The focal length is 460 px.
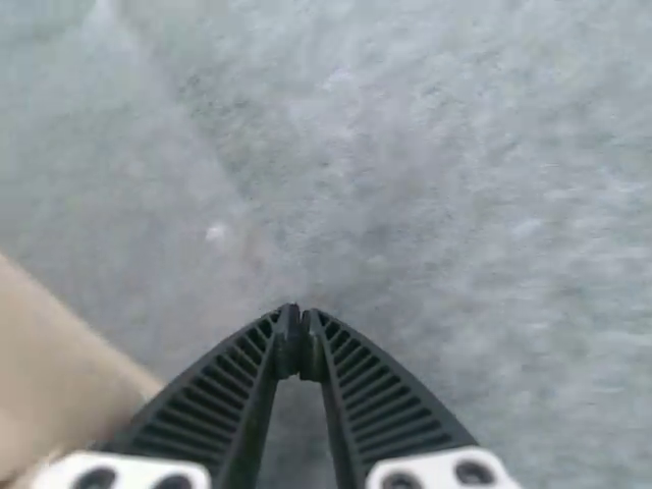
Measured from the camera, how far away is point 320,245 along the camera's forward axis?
0.170 m

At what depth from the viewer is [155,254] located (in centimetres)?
16.4

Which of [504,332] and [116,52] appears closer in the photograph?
[504,332]

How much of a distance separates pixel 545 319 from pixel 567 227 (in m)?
0.043

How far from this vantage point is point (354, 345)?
0.113 m

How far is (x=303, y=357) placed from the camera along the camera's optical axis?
123 millimetres

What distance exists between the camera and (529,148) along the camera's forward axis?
0.202 meters

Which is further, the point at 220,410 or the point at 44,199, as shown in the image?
the point at 44,199

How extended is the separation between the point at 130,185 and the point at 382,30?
15.3cm

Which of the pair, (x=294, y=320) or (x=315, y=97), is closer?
(x=294, y=320)

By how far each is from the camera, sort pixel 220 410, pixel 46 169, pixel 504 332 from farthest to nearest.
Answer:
pixel 46 169 → pixel 504 332 → pixel 220 410

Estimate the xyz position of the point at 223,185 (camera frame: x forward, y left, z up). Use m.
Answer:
(0.183, 0.045, 0.024)

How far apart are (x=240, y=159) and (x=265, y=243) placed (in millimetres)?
43

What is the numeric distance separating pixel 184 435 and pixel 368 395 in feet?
0.120

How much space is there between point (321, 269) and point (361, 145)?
0.064 meters

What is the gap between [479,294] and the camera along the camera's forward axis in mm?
162

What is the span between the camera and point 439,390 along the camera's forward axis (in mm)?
143

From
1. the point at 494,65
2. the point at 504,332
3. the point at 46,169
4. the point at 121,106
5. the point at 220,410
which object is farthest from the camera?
the point at 494,65

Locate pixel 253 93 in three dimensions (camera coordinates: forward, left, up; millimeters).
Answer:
(213, 38, 70)

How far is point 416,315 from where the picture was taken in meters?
0.157

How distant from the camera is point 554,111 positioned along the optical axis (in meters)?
0.216

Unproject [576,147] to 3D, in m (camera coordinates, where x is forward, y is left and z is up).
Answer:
(0.204, -0.106, 0.043)

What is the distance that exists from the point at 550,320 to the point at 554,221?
1.72 inches
